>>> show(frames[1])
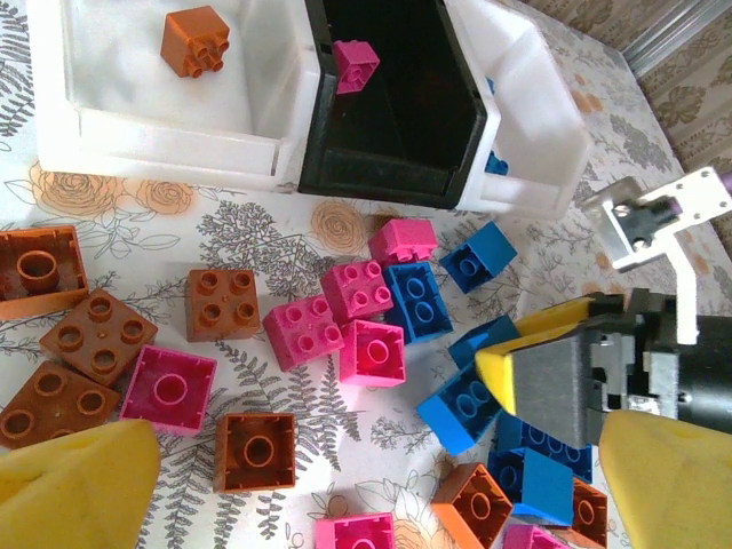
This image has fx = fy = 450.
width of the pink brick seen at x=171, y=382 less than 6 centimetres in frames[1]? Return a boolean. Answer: true
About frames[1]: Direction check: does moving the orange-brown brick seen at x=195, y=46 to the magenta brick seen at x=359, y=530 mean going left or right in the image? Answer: right
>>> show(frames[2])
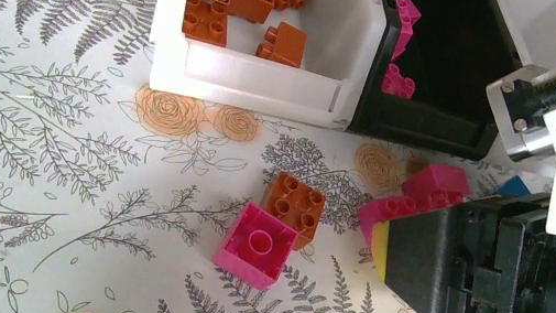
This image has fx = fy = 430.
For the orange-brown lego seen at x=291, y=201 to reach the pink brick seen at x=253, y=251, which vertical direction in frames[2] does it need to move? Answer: down
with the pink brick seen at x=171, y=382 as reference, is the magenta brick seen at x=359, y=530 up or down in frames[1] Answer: down
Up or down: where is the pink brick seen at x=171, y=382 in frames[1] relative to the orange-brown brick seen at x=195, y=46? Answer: down
